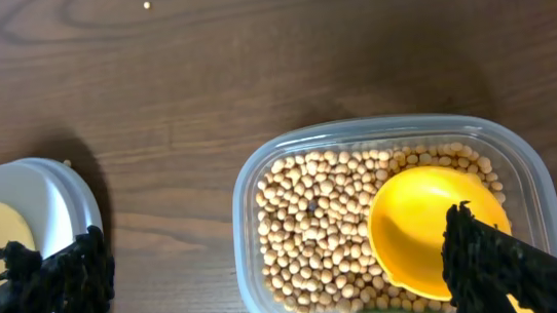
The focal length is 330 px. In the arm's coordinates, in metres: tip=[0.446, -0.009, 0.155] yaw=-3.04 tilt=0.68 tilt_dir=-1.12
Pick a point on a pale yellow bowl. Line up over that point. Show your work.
Pale yellow bowl: at (1, 224)
Going straight down, the gripper lands at: (316, 230)
Offset right in the picture ≈ -0.230 m
Offset up in the picture ≈ -0.001 m
Picture right, in the arm's axes = (cos(yaw), sin(yaw)) = (cos(-3.04), sin(-3.04)) = (-0.995, -0.101)
Picture up, in the arm's axes = (-sin(yaw), cos(yaw)) = (0.101, -0.995)
Move = offset right × picture right + offset up × picture up = -0.230 × (-0.995, -0.101) + (-0.001) × (0.101, -0.995) = (0.229, 0.024) m
Goal = tip + move = (0.446, -0.009) + (0.229, 0.024) = (0.675, 0.015) m
Length of the move = √(0.229² + 0.024²) = 0.230 m
Lined up before moving (within 0.02 m)? 0.230 ≥ 0.02, so no
